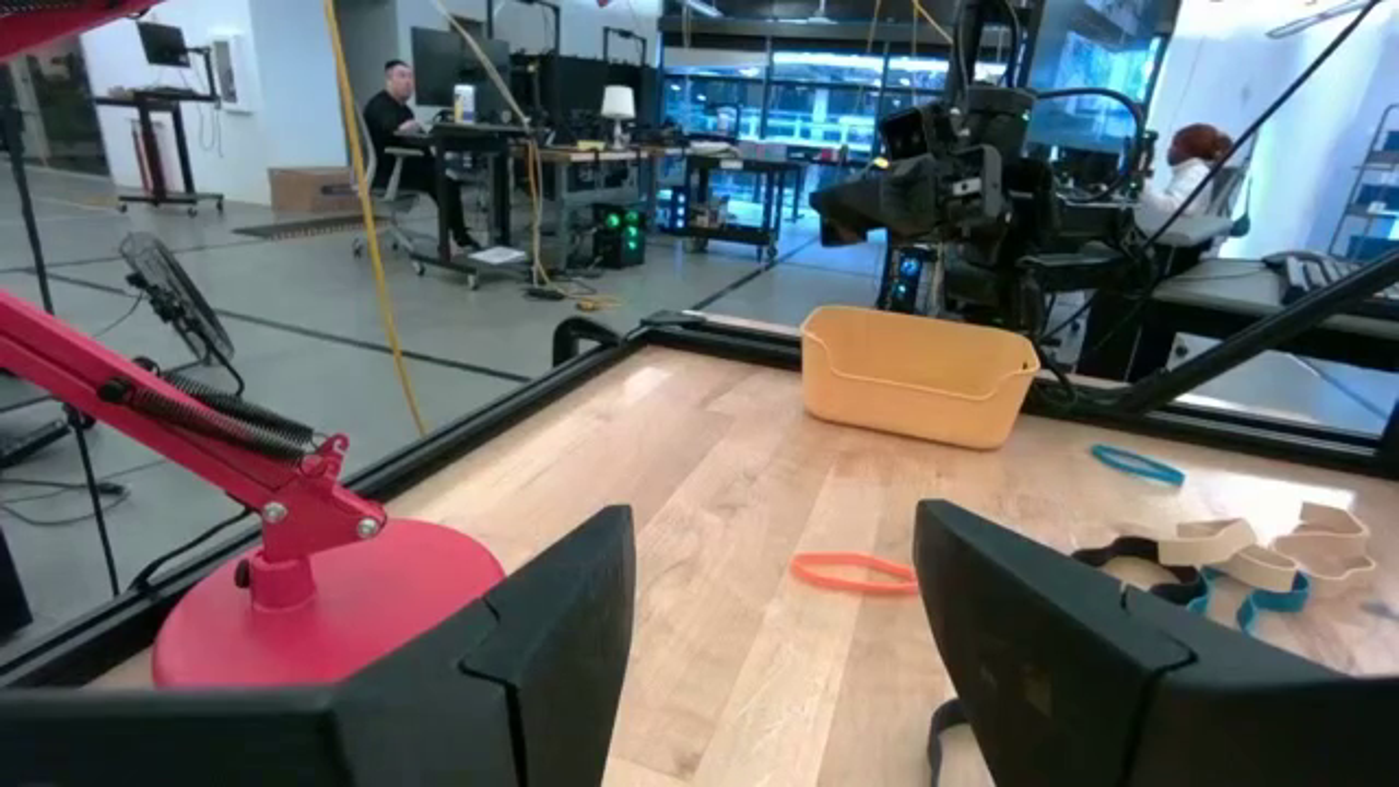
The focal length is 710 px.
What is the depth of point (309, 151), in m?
5.338
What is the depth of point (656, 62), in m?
4.735
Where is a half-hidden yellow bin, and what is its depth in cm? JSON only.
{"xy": [901, 392], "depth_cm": 59.8}
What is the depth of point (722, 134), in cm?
477.6
